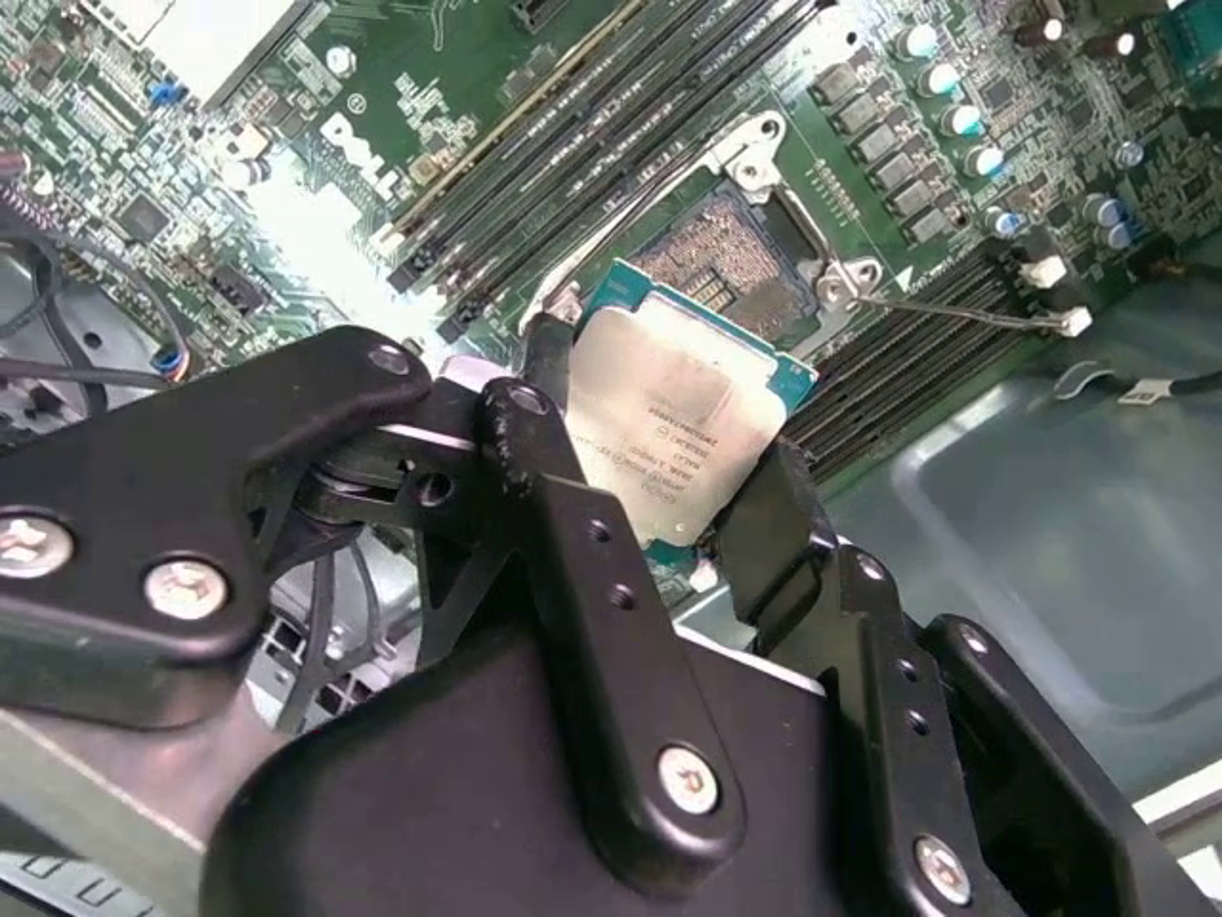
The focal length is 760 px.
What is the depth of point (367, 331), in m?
0.107
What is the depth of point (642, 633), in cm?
7.5
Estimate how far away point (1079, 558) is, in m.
0.200
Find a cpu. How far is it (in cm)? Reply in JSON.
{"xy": [680, 428], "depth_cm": 14.4}
